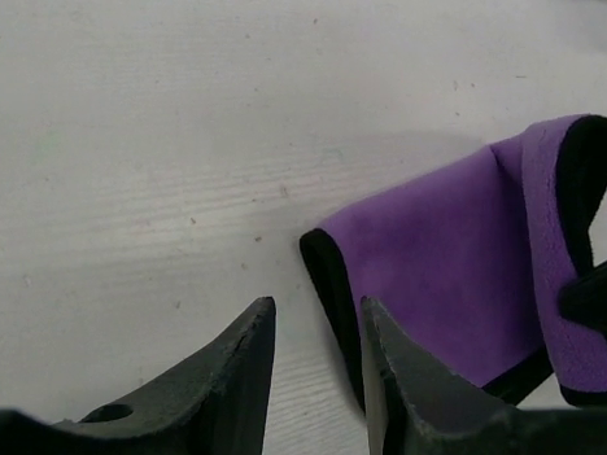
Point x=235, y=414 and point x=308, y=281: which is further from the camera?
Point x=308, y=281.
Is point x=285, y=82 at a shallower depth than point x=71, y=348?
No.
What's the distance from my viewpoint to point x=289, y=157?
27.1 centimeters.
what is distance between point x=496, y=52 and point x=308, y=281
21.5 centimeters.
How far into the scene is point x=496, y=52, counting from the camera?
34.1 centimeters.
